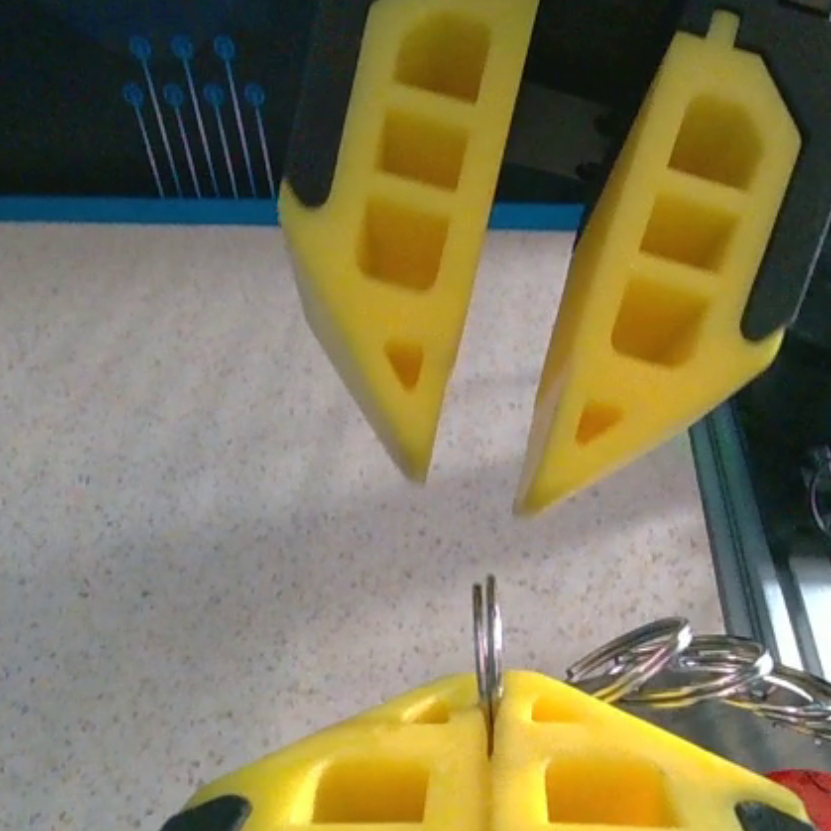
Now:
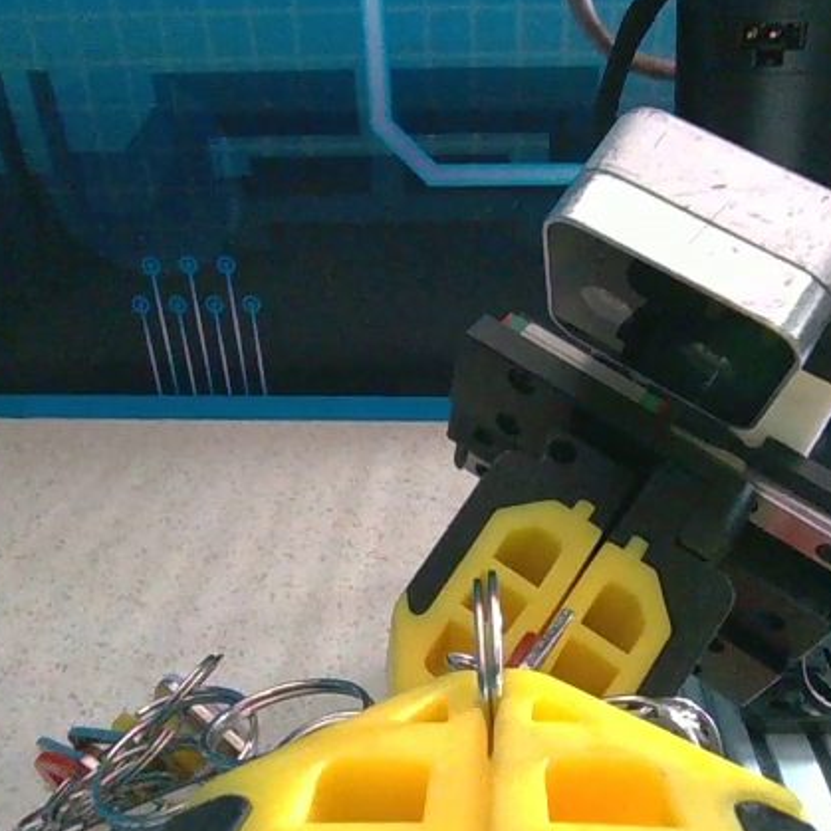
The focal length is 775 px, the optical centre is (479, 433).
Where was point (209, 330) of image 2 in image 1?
[209, 124]
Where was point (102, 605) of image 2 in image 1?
[119, 418]
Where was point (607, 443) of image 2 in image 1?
moved
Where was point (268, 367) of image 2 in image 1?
[276, 168]
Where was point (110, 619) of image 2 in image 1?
[128, 432]
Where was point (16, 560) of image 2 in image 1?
[28, 371]
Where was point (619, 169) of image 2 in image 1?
moved
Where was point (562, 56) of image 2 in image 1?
out of view
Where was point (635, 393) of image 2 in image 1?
moved
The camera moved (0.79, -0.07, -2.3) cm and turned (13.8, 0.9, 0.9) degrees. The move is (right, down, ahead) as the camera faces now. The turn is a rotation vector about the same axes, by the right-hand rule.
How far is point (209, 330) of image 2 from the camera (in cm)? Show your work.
Same point in image 1: (209, 124)
Lens distortion: small
Without the rotation = (209, 124) rotated by (-13.8, -0.9, -0.9) degrees = (209, 328)
Shift in y = 328 - 330 = -2 px, too small to triangulate
Depth by eye: about 75.7 cm
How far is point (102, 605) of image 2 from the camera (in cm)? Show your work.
Same point in image 1: (119, 418)
Lens distortion: small
Without the rotation = (119, 418) rotated by (-13.8, -0.9, -0.9) degrees = (96, 614)
Shift in y = 614 - 605 = 9 px, too small to triangulate
Depth by eye: about 49.8 cm
